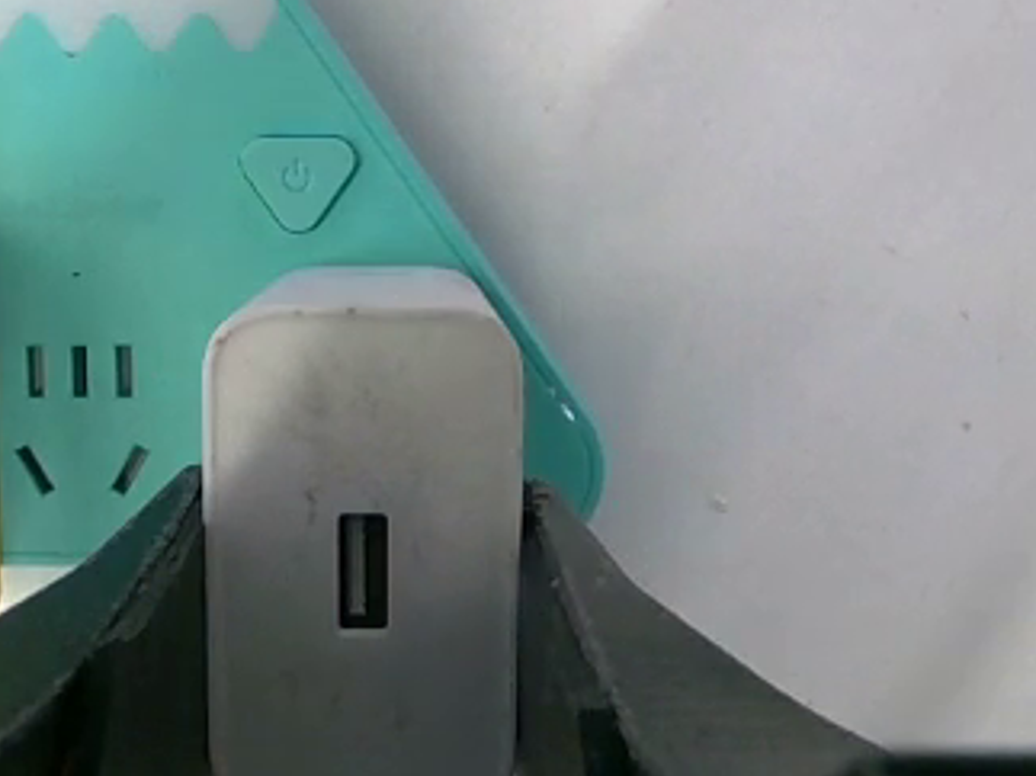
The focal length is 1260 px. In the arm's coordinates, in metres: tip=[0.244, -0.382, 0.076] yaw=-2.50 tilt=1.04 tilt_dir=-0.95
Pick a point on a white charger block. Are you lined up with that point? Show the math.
White charger block: at (364, 392)
Spot straight below the gripper: (378, 503)
Offset right in the picture ~ -0.001 m
Offset up in the picture ~ 0.010 m
Picture right, in the arm's axes = (cos(yaw), sin(yaw)) = (cos(-2.50), sin(-2.50)) = (-0.801, -0.598)
Picture up, in the arm's axes = (-sin(yaw), cos(yaw)) = (0.598, -0.801)
Move = offset right * picture right + offset up * picture up = -0.001 * (-0.801, -0.598) + 0.010 * (0.598, -0.801) = (0.007, -0.007) m
Goal = tip + move = (0.244, -0.382) + (0.007, -0.007) = (0.251, -0.389) m
Length of the move = sqrt(0.007**2 + (-0.007)**2) = 0.010 m
Lined up (within 0.02 m)? 0.010 < 0.02, so yes
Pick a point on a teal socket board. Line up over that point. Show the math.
Teal socket board: at (72, 65)
Spot straight below the gripper: (378, 503)
Offset right in the picture ~ -0.044 m
Offset up in the picture ~ 0.060 m
Picture right, in the arm's axes = (cos(yaw), sin(yaw)) = (cos(-2.50), sin(-2.50)) = (-0.801, -0.598)
Picture up, in the arm's axes = (-sin(yaw), cos(yaw)) = (0.598, -0.801)
Move = offset right * picture right + offset up * picture up = -0.044 * (-0.801, -0.598) + 0.060 * (0.598, -0.801) = (0.071, -0.022) m
Goal = tip + move = (0.244, -0.382) + (0.071, -0.022) = (0.315, -0.404) m
Length of the move = sqrt(0.071**2 + (-0.022)**2) = 0.074 m
Lined up before moving (within 0.02 m)? 0.074 >= 0.02, so no
